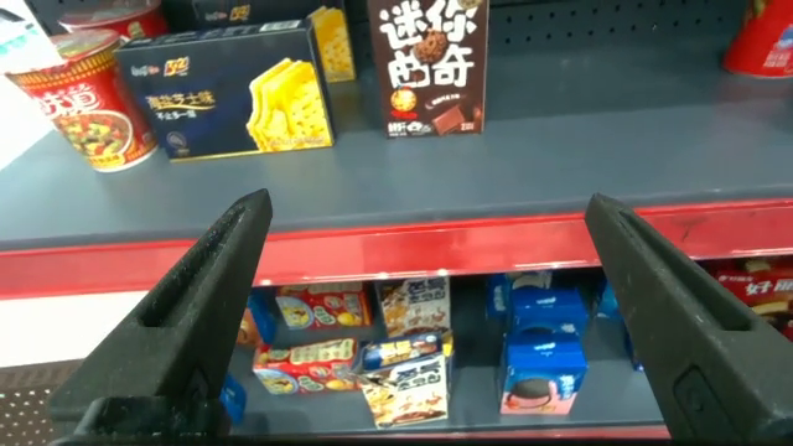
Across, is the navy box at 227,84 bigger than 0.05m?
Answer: yes
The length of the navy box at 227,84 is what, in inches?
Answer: around 6.4in
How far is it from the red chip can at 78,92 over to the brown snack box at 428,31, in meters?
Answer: around 0.291m
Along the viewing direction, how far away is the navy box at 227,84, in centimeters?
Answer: around 32.9cm
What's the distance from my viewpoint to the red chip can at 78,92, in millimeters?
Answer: around 327mm
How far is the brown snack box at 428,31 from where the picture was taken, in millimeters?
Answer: around 307mm
